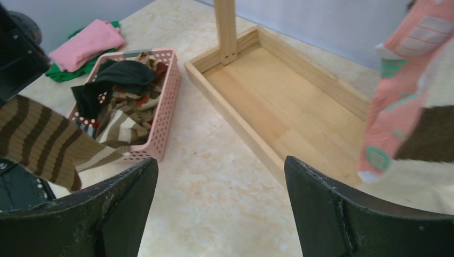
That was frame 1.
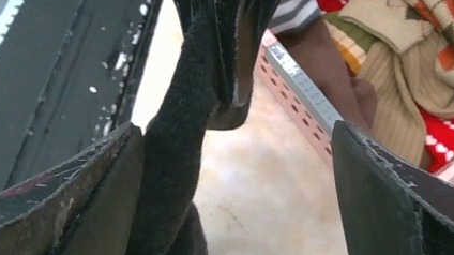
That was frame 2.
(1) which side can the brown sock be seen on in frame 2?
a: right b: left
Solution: a: right
